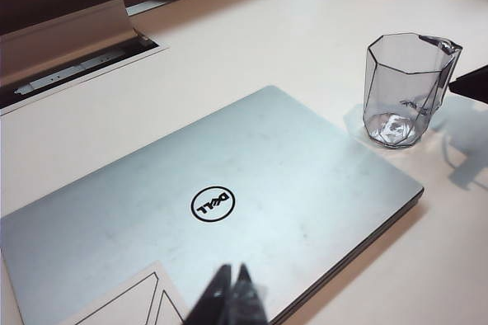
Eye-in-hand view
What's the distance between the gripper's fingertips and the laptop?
10.2 in
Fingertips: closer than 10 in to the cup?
No
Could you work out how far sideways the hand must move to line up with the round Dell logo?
1.8 in to the left
